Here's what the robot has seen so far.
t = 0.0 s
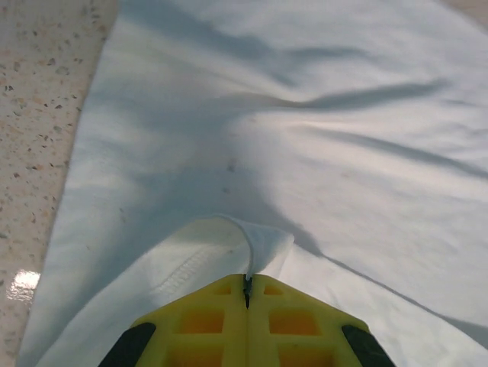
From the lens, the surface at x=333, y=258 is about 21.4cm away.
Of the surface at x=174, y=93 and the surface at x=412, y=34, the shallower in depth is the surface at x=174, y=93.
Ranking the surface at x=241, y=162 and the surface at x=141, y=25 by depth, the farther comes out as the surface at x=241, y=162.
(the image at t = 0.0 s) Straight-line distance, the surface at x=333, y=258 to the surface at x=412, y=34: 16.3cm.
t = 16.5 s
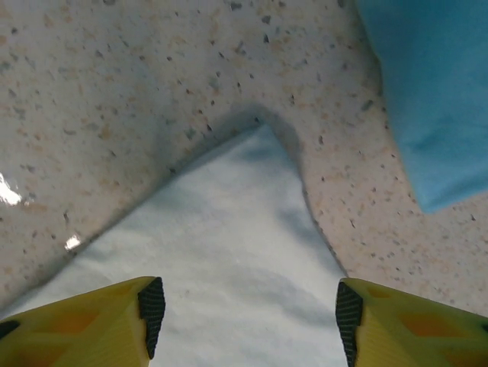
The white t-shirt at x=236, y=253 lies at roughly 13.0cm from the camera.
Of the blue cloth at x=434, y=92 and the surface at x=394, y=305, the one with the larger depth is the blue cloth at x=434, y=92.
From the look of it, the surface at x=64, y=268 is 11.5cm from the camera.
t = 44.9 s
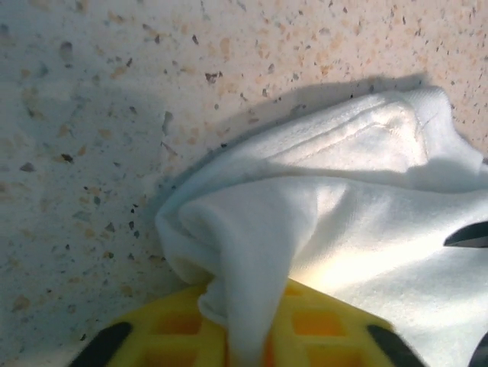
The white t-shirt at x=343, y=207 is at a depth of 9.8cm.
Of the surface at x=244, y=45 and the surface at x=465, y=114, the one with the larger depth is the surface at x=465, y=114.
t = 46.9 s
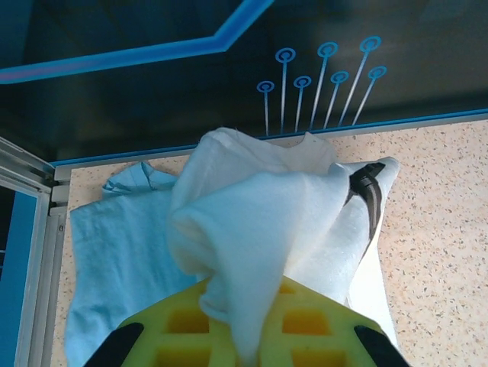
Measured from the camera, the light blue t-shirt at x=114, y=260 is 31.0cm away.
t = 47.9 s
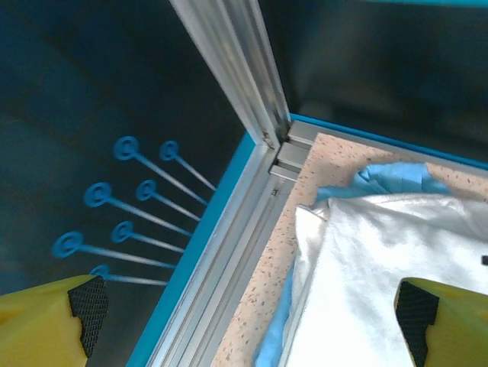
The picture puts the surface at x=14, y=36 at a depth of 13.2cm.
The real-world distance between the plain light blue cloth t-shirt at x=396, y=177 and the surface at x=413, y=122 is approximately 5.2cm.
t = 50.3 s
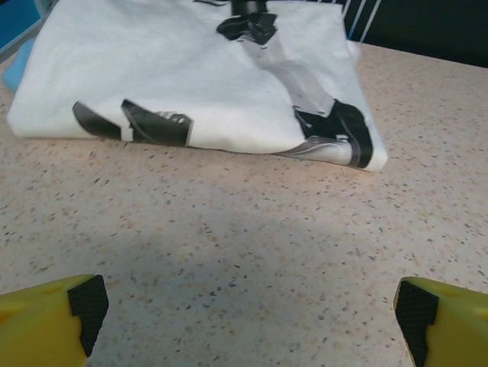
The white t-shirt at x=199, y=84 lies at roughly 22.0cm from the camera.
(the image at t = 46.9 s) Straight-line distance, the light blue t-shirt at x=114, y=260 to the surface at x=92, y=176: 12.6cm.
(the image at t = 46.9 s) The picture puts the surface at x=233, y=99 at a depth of 31.2cm.
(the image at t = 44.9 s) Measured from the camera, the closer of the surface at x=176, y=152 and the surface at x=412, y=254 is the surface at x=176, y=152.
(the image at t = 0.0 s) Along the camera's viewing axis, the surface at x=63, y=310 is 16.5cm out.
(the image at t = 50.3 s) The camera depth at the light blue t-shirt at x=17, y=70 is 22.6cm.
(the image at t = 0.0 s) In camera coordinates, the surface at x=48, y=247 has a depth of 15.7cm.
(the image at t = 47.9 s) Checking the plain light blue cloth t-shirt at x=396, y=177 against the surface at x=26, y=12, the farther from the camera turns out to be the plain light blue cloth t-shirt at x=396, y=177.
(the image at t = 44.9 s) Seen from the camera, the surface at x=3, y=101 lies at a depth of 6.6cm.
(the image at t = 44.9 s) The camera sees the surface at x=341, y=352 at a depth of 5.7cm.
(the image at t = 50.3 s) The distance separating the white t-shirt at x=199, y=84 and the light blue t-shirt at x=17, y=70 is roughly 14.2cm.
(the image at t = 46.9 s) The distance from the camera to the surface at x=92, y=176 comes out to 37.7cm.
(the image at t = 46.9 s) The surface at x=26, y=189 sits 38.1cm from the camera.
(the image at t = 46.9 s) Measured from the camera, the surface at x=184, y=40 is 23.7cm away.
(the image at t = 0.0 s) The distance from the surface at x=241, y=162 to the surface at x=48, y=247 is 11.5cm.
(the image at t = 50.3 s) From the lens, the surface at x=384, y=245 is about 20.1cm away.
